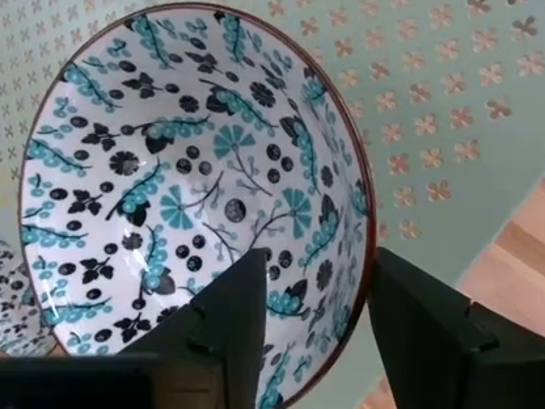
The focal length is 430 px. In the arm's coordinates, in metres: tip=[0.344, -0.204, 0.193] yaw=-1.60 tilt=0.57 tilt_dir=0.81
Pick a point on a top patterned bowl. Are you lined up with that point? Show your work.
Top patterned bowl: pixel (195, 156)
Spot straight below the gripper: (335, 258)
Offset right in the image: about -0.063 m
Offset up in the image: about 0.032 m
Image right, in the arm's axes = (cos(yaw), sin(yaw)) = (cos(-1.60), sin(-1.60)) = (-0.029, -1.000)
Image up, in the arm's axes = (-sin(yaw), cos(yaw)) = (1.000, -0.029)
Move = offset right * image right + offset up * image up = -0.063 * (-0.029, -1.000) + 0.032 * (1.000, -0.029) = (0.034, 0.062) m
Goal = tip + move = (0.344, -0.204) + (0.034, 0.062) = (0.378, -0.142) m
Length of the move = sqrt(0.034^2 + 0.062^2) = 0.071 m
Lined up (within 0.02 m)? 0.071 >= 0.02, so no
